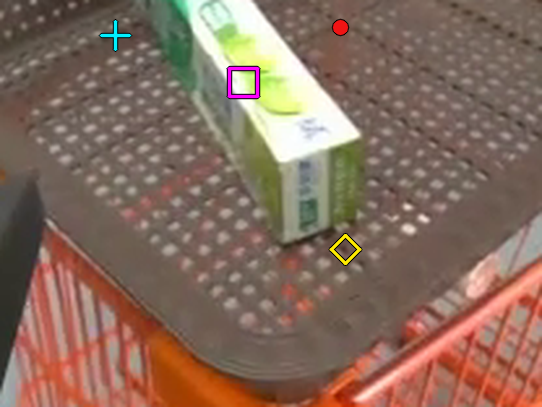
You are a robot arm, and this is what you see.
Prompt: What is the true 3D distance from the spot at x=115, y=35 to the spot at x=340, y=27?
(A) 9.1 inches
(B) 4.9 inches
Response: (B)

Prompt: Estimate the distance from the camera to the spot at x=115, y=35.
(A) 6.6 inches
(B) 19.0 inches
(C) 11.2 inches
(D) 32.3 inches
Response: (B)

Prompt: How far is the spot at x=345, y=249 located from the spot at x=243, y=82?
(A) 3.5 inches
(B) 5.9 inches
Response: (A)

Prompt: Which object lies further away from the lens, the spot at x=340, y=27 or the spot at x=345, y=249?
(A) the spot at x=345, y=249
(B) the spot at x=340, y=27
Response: (B)

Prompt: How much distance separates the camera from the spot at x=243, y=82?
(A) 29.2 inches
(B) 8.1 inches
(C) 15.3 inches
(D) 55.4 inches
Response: (C)

